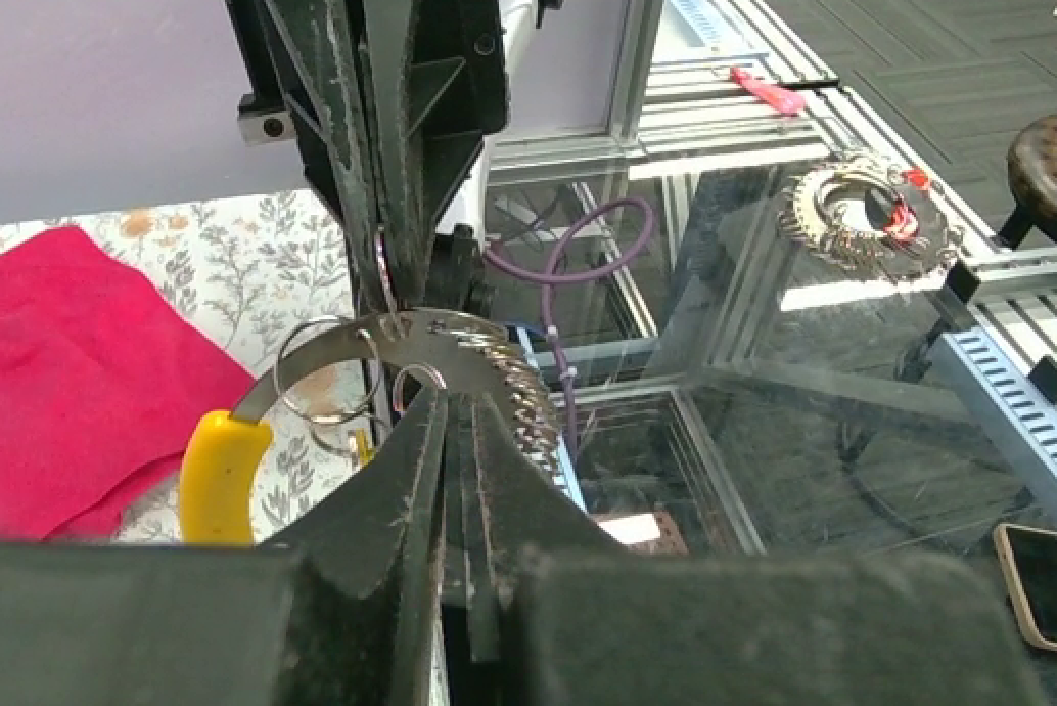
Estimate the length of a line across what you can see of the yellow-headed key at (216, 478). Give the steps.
True span ~ 1.6 cm
Opposite edges: (182, 472), (253, 486)
Apparent span = sqrt((253 - 182)**2 + (486 - 472)**2) = 72 px
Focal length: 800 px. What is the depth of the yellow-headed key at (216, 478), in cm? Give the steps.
Depth = focal length * true span / apparent span = 800 * 1.6 / 72 = 17.8 cm
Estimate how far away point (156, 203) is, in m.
0.815
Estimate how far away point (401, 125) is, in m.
0.170
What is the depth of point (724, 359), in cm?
63.3
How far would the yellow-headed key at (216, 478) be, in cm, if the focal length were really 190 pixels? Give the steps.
Depth = focal length * true span / apparent span = 190 * 1.6 / 72 = 4.2 cm
